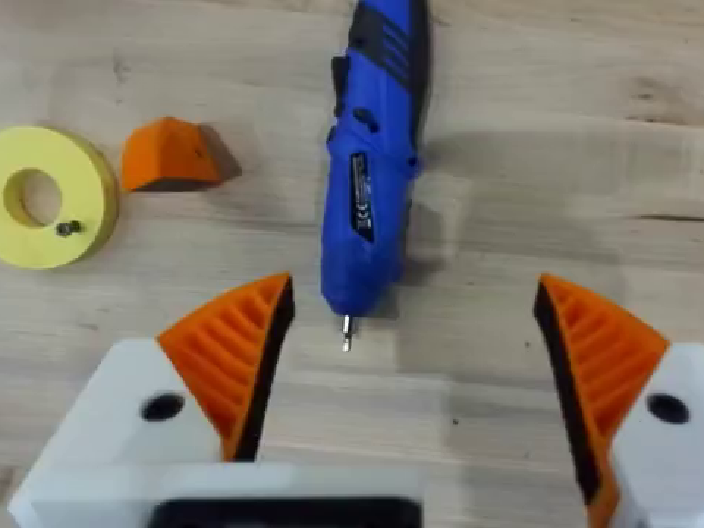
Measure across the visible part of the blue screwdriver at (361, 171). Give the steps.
True size ≈ 5.2 cm
Endpoints: (328, 169), (416, 176)
Size in the image = √((416 - 328)² + (176 - 169)²) = 88 px
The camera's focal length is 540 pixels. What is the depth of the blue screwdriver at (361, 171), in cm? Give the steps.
Distance = focal length · true size / size in the image = 540 · 5.2 / 88 = 31.9 cm
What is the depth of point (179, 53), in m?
0.337
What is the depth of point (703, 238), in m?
0.351
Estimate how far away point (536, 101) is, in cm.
34.1
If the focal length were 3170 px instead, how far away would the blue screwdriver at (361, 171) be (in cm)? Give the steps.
Distance = focal length · true size / size in the image = 3170 · 5.2 / 88 = 187.3 cm
